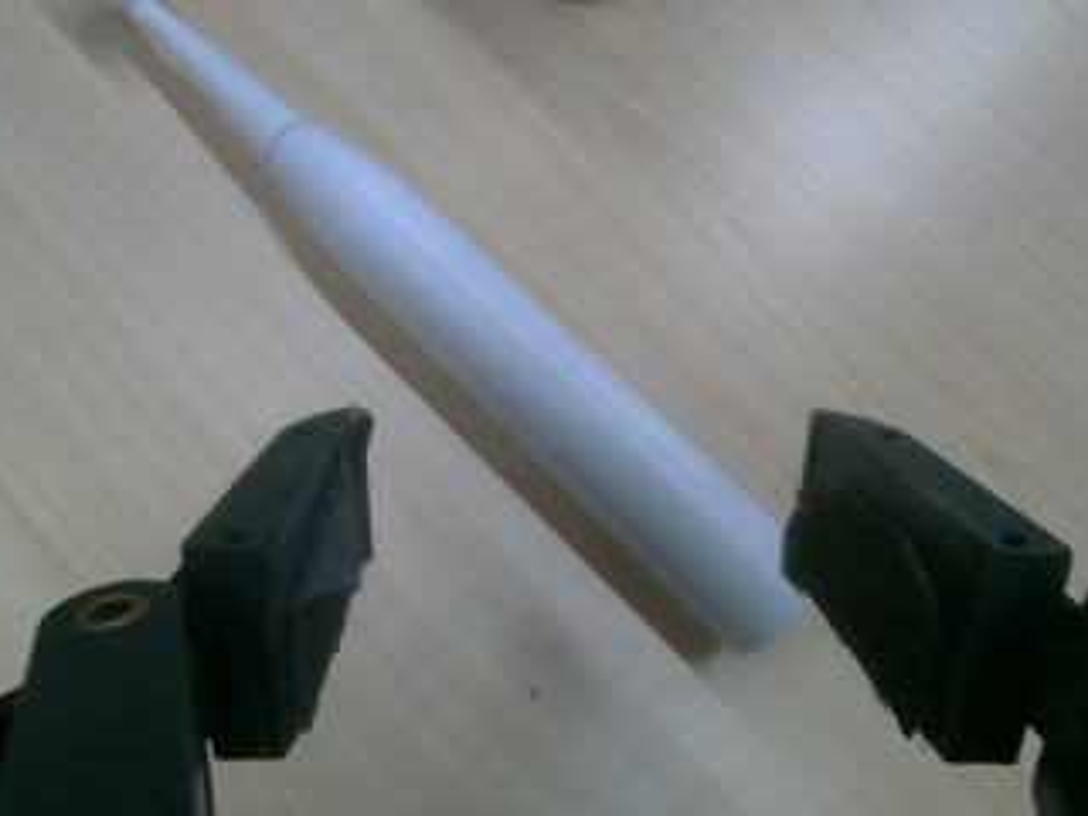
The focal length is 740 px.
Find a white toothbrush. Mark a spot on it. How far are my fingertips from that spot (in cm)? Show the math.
Where the fingertips would meet: pixel (574, 450), depth ≈ 11.2 cm
White toothbrush: pixel (695, 528), depth ≈ 14.8 cm
Ahead = object depth - fingertip depth = 14.8 - 11.2 = 3.6 cm
Right of the fingertips ≈ 2.7 cm
Down from the fingertips ≈ 1.8 cm
Straight-line distance = √(ahead² + right² + down²) = √(3.6² + 2.7² + 1.8²) = 4.8 cm
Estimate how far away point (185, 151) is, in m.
0.183
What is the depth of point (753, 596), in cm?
14.7
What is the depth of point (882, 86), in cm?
25.8
